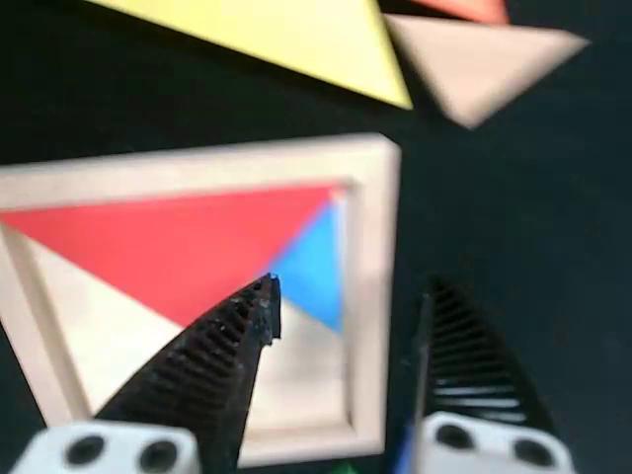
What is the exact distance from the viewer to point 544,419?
0.266ft

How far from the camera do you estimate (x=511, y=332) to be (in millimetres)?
181

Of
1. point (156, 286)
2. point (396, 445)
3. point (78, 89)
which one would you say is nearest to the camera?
point (78, 89)

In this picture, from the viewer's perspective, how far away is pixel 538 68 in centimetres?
13.6

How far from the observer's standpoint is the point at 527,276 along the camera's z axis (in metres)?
0.17

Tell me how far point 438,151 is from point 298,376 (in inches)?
3.95

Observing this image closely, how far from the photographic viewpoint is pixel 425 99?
0.14 meters

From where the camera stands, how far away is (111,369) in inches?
6.50

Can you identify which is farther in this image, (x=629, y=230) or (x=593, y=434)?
(x=593, y=434)

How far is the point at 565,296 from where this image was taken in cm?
17.7

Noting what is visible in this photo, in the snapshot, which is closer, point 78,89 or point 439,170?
point 78,89

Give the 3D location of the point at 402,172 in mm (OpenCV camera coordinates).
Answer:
(30, -19, 147)

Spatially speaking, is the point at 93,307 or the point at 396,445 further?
the point at 396,445

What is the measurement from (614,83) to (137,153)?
150 mm

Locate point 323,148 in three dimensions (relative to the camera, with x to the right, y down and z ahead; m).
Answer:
(0.004, -0.025, 0.137)

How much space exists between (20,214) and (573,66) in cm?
17.3

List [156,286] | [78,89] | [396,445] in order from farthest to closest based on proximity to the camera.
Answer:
[396,445]
[156,286]
[78,89]

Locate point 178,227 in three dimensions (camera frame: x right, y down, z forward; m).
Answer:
(-0.041, -0.001, 0.140)

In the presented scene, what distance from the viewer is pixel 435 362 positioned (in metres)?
0.09

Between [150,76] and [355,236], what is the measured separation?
7.9 cm

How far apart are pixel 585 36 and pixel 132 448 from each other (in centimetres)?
15.8

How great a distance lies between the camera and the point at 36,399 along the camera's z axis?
16.8cm

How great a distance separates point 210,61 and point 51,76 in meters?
0.04
